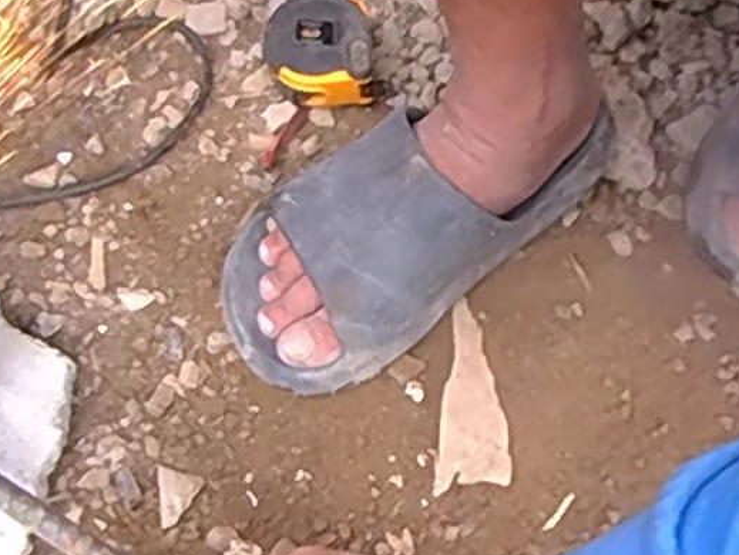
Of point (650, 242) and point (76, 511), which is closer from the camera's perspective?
point (76, 511)

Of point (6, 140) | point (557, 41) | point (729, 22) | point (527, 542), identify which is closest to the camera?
point (557, 41)

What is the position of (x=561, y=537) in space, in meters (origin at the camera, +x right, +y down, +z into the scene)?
(0.099, 0.136, 0.507)

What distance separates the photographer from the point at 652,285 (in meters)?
0.577

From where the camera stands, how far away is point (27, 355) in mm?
475

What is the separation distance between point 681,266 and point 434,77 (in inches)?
7.63

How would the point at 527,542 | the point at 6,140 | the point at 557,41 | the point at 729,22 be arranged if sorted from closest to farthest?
the point at 557,41, the point at 527,542, the point at 6,140, the point at 729,22

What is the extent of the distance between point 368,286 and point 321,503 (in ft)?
0.385

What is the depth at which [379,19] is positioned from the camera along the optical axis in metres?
0.637

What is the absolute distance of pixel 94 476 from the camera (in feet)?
1.563

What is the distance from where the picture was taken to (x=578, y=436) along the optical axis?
53.0 cm

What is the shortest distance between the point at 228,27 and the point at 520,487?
1.171 feet

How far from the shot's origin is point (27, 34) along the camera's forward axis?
1.975 feet

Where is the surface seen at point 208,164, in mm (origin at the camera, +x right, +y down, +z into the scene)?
(-103, -72, 577)

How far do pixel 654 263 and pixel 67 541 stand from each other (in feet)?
1.255

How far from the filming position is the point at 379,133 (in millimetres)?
532

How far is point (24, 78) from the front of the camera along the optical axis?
0.586 metres

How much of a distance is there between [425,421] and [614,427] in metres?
0.104

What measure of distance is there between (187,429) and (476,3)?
0.873 ft

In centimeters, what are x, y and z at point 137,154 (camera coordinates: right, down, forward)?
(-14.9, -7.9, 57.5)

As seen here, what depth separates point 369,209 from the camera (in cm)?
50.3

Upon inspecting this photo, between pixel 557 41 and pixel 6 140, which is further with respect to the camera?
pixel 6 140
